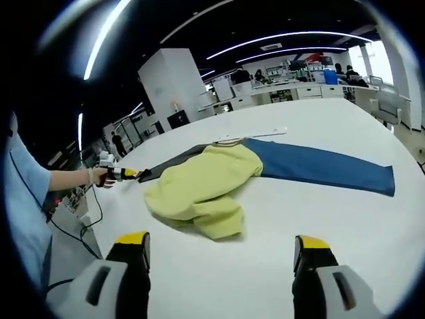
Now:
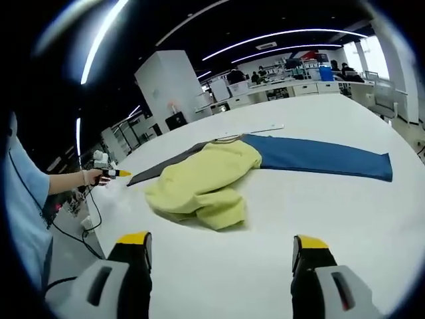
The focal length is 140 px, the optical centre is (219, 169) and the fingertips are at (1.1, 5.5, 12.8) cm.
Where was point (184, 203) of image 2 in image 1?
[182, 210]
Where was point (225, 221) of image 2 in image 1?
[222, 231]
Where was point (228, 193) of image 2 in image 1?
[226, 202]
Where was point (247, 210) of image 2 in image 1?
[245, 220]
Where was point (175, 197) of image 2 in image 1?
[173, 202]
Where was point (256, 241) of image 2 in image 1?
[253, 253]
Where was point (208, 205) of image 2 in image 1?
[205, 215]
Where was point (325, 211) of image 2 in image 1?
[325, 225]
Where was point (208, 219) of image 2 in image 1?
[206, 228]
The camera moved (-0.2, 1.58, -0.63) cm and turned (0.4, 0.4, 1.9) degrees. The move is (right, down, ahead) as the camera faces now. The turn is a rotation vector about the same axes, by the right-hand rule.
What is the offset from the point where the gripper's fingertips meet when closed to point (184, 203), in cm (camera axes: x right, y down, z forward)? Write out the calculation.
Match in image 1: (182, 210)
Lens distortion: too large to triangulate
Depth by eye ≈ 23.0 cm
Right of the camera ≈ -6.0 cm
Down from the camera ≈ 5.8 cm
Offset = (right, down, depth) - fingertips = (-6.0, 5.8, 23.0) - (1.1, 5.5, 12.8) = (-7.1, 0.3, 10.2) cm
Would the fingertips close on that exact spot? no
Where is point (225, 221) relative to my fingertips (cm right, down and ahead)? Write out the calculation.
Match in image 1: (222, 231)
Lens distortion: too large to triangulate
Depth by eye ≈ 20.4 cm
Right of the camera ≈ 0.9 cm
Down from the camera ≈ 7.9 cm
Offset = (right, down, depth) - fingertips = (0.9, 7.9, 20.4) - (1.1, 5.5, 12.8) = (-0.2, 2.4, 7.6) cm
Would the fingertips close on that exact spot? no
